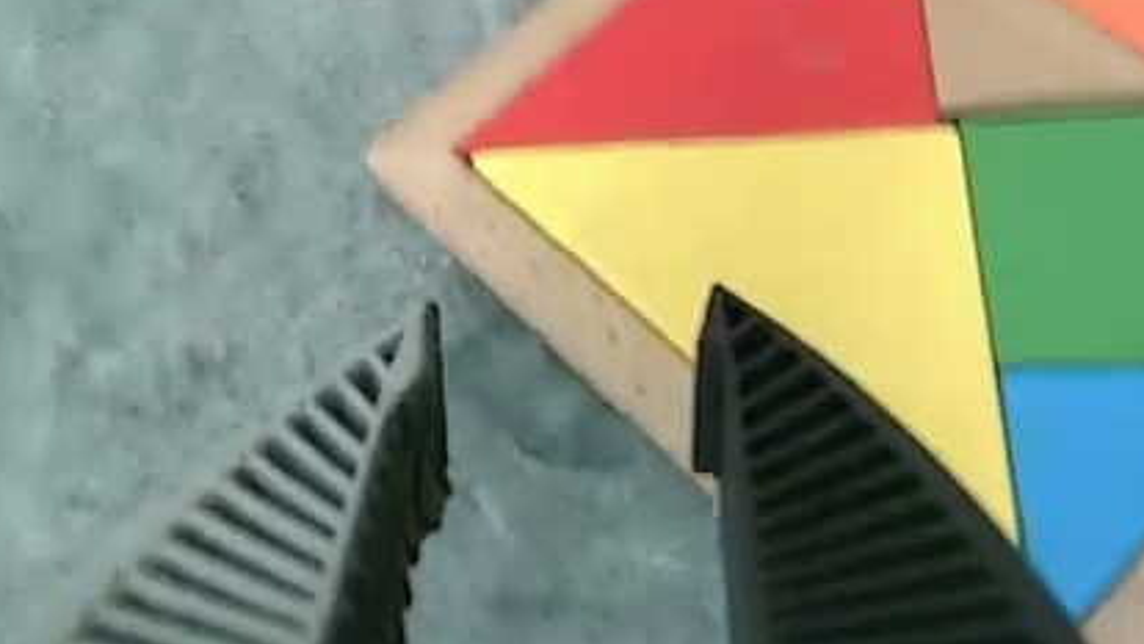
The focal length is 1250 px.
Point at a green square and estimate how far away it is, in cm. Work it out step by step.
Location: (1120, 230)
Endpoints: (1119, 114), (1137, 362)
Apparent span = sqrt((1137 - 1119)**2 + (362 - 114)**2) = 249 px
Real span ~ 3.4 cm
Depth = focal length * real span / apparent span = 1250 * 3.4 / 249 = 17.1 cm
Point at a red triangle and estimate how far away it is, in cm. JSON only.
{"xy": [761, 9], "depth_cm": 18.9}
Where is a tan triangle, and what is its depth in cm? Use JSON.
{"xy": [1009, 40], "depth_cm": 18.1}
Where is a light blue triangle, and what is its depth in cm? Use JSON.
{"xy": [1120, 443], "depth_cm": 15.4}
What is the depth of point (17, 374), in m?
0.182
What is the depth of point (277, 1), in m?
0.208
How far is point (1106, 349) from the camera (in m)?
0.158
